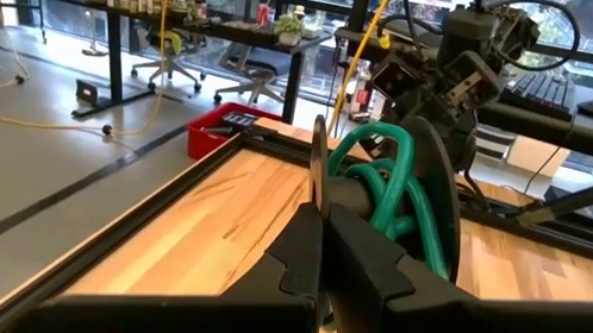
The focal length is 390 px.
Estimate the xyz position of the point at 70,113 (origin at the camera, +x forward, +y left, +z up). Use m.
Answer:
(2.597, 1.577, 0.369)

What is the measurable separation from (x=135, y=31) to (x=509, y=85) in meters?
3.517

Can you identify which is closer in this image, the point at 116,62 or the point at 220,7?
the point at 220,7

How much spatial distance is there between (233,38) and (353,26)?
3.479 feet

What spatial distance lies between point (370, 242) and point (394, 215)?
0.048 m

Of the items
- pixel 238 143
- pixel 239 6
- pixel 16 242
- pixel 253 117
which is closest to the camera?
pixel 238 143

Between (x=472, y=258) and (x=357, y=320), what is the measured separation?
1.902ft

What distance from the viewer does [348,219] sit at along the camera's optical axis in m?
0.091

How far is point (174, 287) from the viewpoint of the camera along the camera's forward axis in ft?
1.428

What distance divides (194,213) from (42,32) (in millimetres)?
4641

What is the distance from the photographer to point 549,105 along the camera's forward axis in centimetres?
90.1

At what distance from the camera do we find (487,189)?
2.549ft

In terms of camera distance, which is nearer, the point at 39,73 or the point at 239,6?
the point at 239,6

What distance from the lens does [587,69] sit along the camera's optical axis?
117.96 inches

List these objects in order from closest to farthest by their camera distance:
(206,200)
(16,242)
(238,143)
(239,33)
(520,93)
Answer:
(206,200) → (238,143) → (520,93) → (16,242) → (239,33)

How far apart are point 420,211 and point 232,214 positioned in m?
0.473

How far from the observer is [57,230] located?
1.619 metres

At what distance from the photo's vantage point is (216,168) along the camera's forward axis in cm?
68.6

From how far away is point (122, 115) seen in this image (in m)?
2.752

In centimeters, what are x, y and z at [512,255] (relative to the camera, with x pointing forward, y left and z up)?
(61.0, -33.3, -13.7)

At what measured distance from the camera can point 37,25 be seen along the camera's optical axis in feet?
13.177

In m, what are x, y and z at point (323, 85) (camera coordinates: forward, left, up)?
(3.540, -0.242, 0.750)
